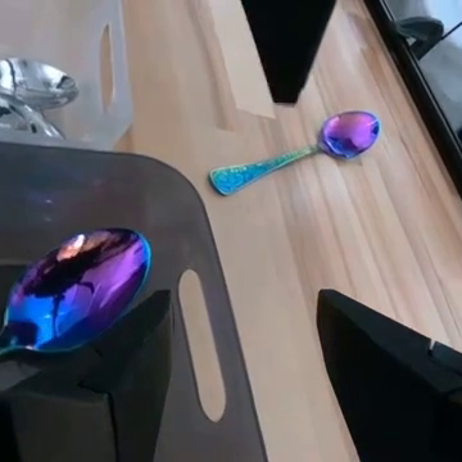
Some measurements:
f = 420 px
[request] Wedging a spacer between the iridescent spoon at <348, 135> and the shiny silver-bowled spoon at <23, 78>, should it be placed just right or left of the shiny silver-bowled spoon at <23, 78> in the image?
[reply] right
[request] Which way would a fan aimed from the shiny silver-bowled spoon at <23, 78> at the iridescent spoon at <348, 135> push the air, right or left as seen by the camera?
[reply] right
